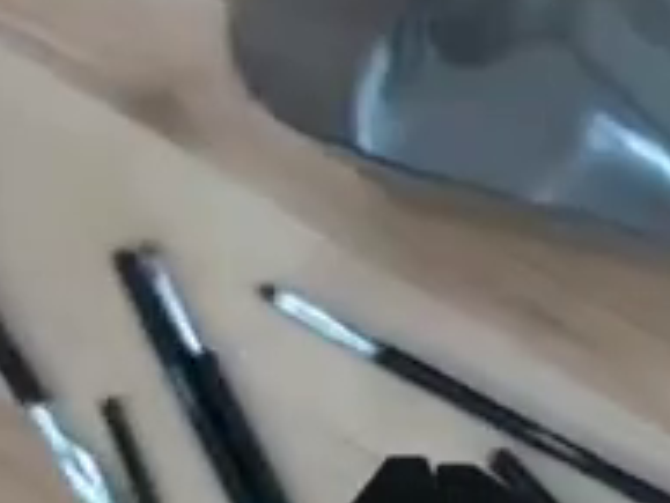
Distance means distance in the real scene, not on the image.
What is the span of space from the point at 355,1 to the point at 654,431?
0.14 m

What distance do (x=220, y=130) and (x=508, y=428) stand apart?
11.5cm

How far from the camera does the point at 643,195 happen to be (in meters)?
0.29

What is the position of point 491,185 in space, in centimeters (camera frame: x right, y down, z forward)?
(4.1, -1.7, 29.8)

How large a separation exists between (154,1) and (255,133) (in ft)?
0.17

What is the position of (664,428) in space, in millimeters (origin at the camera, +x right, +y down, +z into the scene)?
(82, 44, 277)

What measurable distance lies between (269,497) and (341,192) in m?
0.08

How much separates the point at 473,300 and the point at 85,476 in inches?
4.59

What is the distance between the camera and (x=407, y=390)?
0.29 metres

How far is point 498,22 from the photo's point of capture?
0.31 meters

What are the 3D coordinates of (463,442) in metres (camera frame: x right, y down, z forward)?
(0.033, 0.049, 0.286)

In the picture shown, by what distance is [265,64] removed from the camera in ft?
1.05

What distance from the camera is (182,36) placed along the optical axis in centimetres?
32.7

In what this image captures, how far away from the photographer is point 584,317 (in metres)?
0.29

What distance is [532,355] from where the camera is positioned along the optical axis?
287mm

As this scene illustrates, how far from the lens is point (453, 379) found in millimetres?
289

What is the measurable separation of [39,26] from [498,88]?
0.14 meters

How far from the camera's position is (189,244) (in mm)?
314
